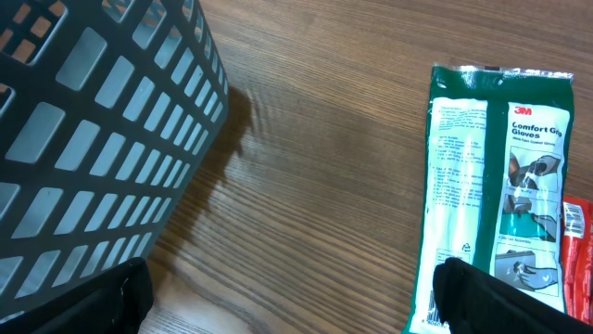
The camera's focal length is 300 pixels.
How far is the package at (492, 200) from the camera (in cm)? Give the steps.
Actual size ~ 12.6 cm
Edge pixels: (425, 198), (561, 204)
Size in pixels = sqrt((561 - 425)**2 + (204 - 198)**2) = 136 px
Distance = focal length * actual size / size in pixels = 300 * 12.6 / 136 = 27.8 cm
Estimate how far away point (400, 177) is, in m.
0.317
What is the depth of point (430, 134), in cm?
31.2
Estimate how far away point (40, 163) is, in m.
0.133
